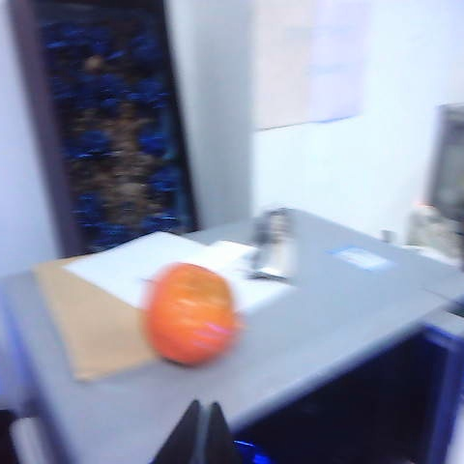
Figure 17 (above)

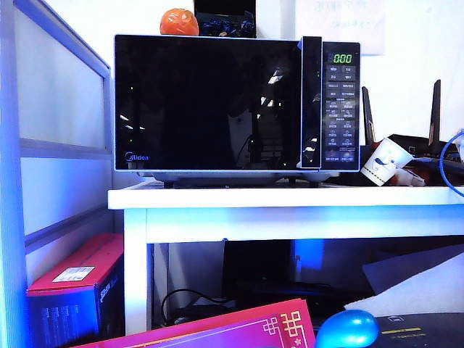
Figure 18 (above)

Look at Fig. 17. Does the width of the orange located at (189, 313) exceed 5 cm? yes
